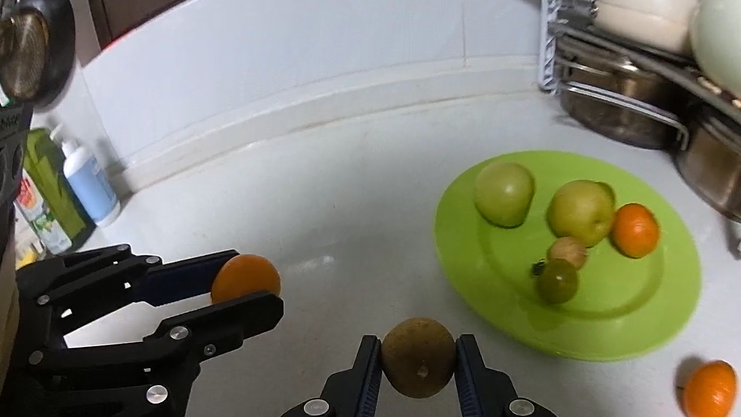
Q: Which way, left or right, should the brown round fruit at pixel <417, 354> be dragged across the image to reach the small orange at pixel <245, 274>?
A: left
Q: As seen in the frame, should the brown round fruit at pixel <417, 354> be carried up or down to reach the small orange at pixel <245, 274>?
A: up
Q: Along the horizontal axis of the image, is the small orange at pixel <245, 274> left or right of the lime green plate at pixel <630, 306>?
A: left
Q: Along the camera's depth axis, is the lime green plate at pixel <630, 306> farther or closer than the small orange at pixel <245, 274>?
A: farther
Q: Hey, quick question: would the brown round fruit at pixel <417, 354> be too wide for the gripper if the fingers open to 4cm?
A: no
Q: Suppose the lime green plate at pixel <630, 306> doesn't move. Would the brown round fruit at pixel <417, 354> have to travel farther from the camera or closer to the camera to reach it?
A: farther
